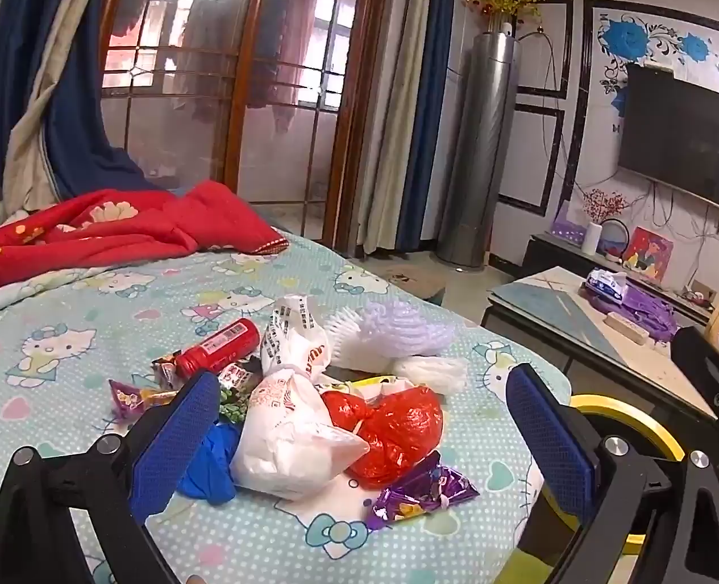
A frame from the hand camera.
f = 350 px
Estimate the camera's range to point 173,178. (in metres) 1.60
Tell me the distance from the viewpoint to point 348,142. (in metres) 2.15
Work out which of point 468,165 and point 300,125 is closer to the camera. point 300,125
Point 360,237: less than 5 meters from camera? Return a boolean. True
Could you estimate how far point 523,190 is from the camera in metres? 2.34
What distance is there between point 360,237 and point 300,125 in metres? 0.83
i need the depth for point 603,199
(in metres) 1.83
